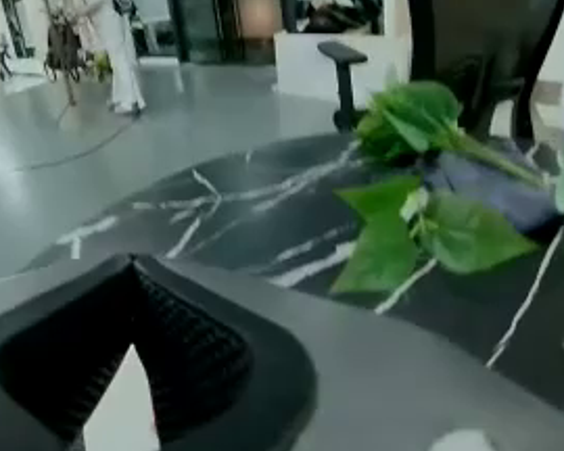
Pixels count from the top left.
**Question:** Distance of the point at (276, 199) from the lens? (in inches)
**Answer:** 15 inches

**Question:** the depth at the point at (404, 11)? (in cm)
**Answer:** 231 centimeters

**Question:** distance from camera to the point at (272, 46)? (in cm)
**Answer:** 322 centimeters

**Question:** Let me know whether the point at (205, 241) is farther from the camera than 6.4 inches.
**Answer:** Yes

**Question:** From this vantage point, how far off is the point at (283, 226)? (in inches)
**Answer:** 14 inches

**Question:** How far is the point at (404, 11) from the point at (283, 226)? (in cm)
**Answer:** 275 centimeters

